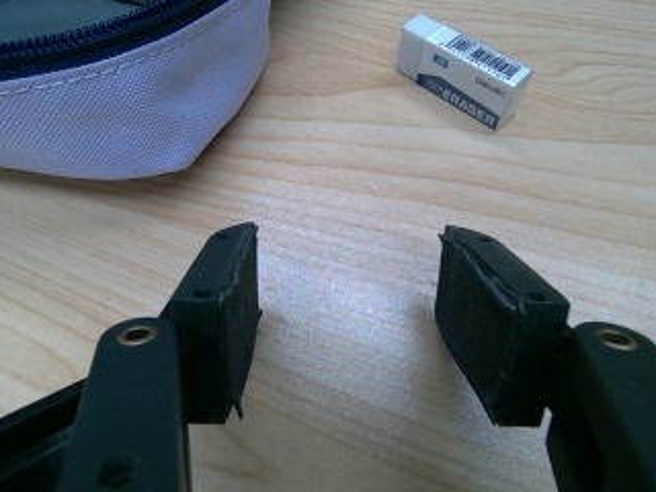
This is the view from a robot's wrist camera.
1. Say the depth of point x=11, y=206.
approximately 13.0 centimeters
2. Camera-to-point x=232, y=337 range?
approximately 7.3 centimeters
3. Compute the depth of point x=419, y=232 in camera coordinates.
approximately 12.7 centimeters
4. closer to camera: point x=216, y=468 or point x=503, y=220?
point x=216, y=468
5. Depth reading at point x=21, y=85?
approximately 9.1 centimeters
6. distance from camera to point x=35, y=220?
approximately 12.8 centimeters
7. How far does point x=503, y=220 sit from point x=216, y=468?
approximately 9.9 centimeters
